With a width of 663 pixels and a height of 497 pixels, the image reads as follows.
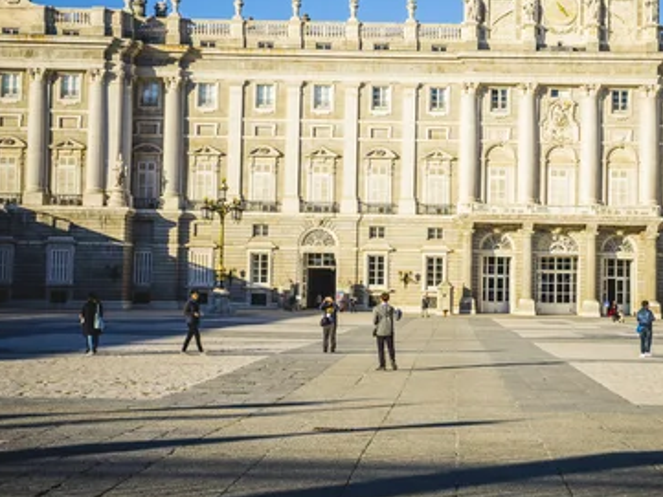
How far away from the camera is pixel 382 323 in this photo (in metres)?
21.0

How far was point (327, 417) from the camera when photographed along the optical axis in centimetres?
1420

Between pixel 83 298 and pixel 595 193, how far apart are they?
3050 cm

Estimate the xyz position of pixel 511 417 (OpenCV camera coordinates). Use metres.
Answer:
(2.66, 2.50, 14.22)

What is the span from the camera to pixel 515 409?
15001 mm

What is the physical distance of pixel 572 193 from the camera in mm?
56640

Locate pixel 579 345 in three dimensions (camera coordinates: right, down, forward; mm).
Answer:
(7752, 3058, 29793)

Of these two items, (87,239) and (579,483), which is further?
(87,239)

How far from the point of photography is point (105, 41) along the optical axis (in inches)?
2221

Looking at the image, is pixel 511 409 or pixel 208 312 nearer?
pixel 511 409

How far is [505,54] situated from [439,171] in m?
8.04

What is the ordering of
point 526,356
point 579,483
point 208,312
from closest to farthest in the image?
point 579,483, point 526,356, point 208,312

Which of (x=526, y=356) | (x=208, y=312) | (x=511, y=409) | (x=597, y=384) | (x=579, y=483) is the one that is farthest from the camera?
(x=208, y=312)

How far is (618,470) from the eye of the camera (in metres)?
10.4

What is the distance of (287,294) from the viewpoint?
57.8 metres

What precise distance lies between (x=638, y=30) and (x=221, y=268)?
28.6m

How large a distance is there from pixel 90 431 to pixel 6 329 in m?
23.6

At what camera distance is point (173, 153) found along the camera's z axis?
58.6 meters

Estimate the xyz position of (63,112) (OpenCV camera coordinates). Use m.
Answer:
(-15.78, -8.06, 58.28)

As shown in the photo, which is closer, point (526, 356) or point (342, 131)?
point (526, 356)

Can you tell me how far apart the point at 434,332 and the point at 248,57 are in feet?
90.5

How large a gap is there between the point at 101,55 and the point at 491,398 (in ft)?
151

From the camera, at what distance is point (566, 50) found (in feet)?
185
